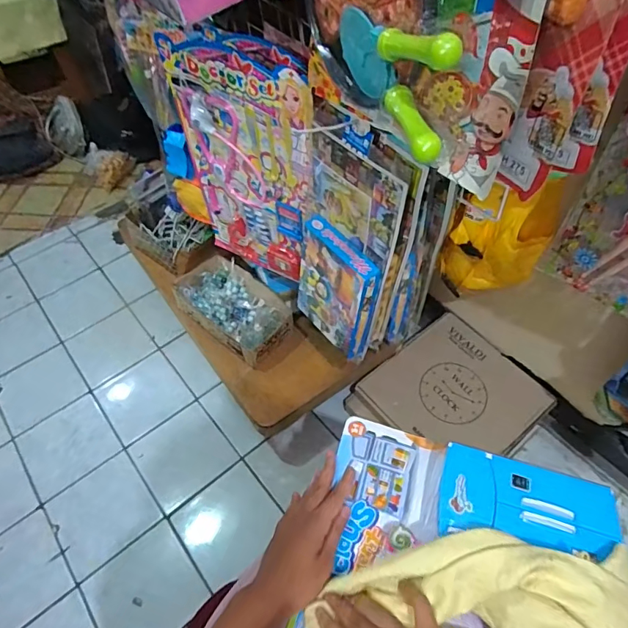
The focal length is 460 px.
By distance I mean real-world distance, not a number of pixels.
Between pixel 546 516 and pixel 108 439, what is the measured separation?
0.976 metres

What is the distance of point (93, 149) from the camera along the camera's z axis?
1.651 meters

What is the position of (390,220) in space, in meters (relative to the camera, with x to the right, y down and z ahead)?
(0.099, -0.121, 0.591)

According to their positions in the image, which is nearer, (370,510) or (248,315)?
(370,510)

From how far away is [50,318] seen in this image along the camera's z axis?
1.339 meters

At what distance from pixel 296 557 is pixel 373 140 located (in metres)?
0.454

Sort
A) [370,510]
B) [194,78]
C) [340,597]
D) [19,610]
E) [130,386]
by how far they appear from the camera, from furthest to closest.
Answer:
[130,386] → [19,610] → [194,78] → [370,510] → [340,597]

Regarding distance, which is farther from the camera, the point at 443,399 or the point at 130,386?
the point at 130,386

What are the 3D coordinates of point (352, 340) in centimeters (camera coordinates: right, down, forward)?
(6.5, 4.5, 76.7)

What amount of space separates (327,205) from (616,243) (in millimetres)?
404

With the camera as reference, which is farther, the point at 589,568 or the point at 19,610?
the point at 19,610

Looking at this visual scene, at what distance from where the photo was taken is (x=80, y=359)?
124.4 cm

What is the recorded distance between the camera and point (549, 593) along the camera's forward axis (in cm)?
36.1

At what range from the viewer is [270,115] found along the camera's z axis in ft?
2.226

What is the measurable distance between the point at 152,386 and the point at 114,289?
0.379 metres

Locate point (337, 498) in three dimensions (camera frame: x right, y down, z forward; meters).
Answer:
(0.023, 0.187, 0.463)

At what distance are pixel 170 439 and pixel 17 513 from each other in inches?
13.38

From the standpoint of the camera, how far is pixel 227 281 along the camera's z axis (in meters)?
1.119

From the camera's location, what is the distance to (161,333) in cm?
127.2

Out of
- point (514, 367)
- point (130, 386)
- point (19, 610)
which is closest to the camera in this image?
point (19, 610)

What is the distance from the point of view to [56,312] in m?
1.359

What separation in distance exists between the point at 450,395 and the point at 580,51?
819 mm

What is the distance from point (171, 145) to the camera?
3.076 ft
